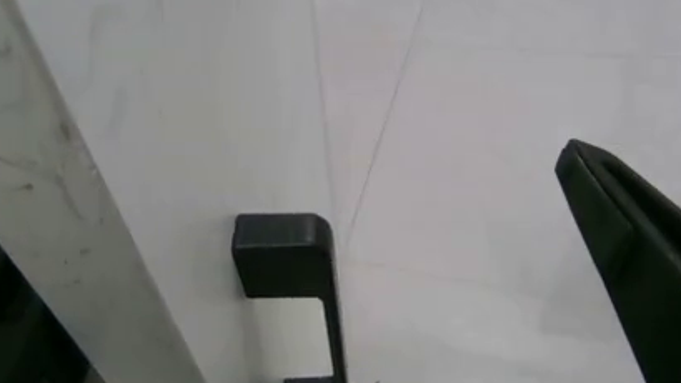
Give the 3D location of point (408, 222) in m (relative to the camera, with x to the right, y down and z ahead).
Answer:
(0.118, 0.054, 0.974)

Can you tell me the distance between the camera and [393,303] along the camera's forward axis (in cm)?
86.6

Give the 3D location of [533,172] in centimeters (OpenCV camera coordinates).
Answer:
(35.1, -3.5, 101.4)

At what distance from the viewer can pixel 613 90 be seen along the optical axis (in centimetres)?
115.3

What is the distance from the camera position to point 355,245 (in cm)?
96.1

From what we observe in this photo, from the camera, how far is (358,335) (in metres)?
0.845

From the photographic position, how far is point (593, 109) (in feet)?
3.678

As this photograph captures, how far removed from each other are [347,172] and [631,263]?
0.982m

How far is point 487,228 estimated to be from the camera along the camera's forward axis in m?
0.929

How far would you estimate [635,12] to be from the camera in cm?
136.1

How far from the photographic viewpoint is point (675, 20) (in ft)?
4.368

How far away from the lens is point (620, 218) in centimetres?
10.6

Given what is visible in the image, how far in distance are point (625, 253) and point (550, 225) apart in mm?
882

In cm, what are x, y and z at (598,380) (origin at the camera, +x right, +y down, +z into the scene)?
(34.1, 25.1, 73.4)
